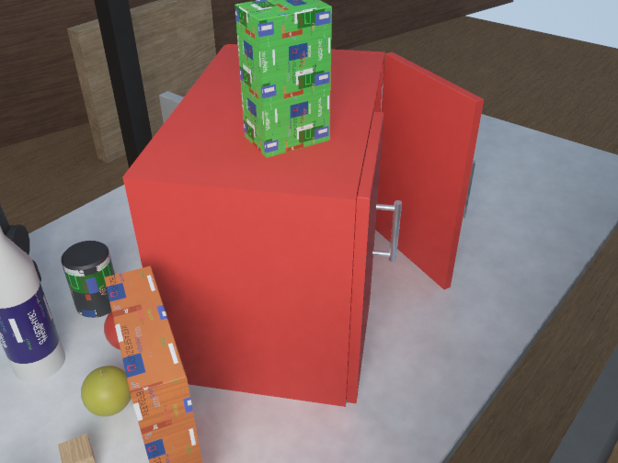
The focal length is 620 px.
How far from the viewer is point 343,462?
2.634 feet

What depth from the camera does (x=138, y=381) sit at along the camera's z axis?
580 millimetres

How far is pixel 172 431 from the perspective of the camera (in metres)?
0.621

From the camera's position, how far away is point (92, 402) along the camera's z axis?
2.698 ft

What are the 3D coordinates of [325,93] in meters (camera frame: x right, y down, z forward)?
(0.019, -0.162, 0.725)

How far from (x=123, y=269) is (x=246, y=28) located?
23.31 inches

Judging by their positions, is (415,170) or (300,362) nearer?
(300,362)

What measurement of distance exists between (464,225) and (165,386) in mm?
786

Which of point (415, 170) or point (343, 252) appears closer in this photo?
point (343, 252)

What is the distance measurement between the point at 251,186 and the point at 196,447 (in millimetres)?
285

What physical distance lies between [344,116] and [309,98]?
112mm

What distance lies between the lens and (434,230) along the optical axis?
103.2 cm

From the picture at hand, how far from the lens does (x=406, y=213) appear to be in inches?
42.91

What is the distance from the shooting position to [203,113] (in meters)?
0.830

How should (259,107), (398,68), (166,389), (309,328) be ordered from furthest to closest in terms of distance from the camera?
(398,68) → (309,328) → (259,107) → (166,389)

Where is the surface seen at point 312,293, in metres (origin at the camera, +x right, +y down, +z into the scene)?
(0.004, 0.075, 0.754)

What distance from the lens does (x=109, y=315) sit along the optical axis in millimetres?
934
